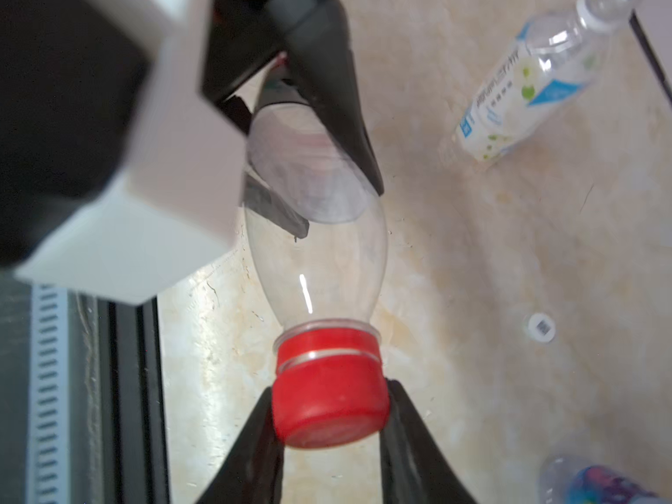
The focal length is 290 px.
In the hand cam, gripper up or down to aim squarely at the red cap?
up
